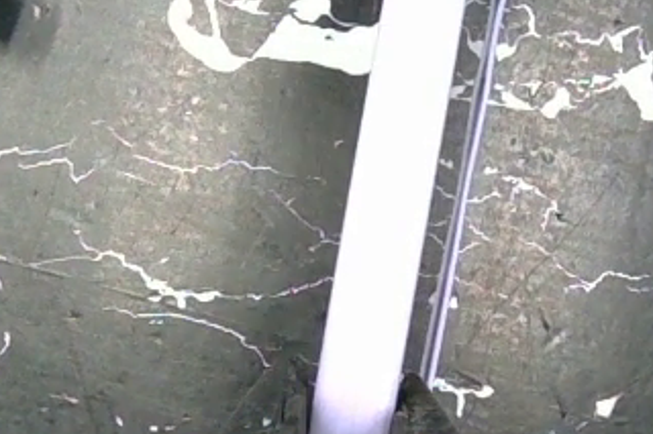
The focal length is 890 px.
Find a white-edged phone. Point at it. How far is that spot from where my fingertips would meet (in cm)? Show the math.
Where the fingertips would meet: at (347, 386), depth ~ 14.9 cm
White-edged phone: at (386, 217), depth ~ 12.2 cm
Forward = object depth - fingertip depth = 12.2 - 14.9 = -2.7 cm
Right of the fingertips ~ 0.6 cm
Down from the fingertips ~ -2.7 cm
Total distance = sqrt(forward**2 + right**2 + down**2) = sqrt((-2.7)**2 + 0.6**2 + (-2.7)**2) = 3.9 cm
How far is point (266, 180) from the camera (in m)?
0.197
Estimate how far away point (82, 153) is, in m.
0.193
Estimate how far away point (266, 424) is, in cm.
11.3
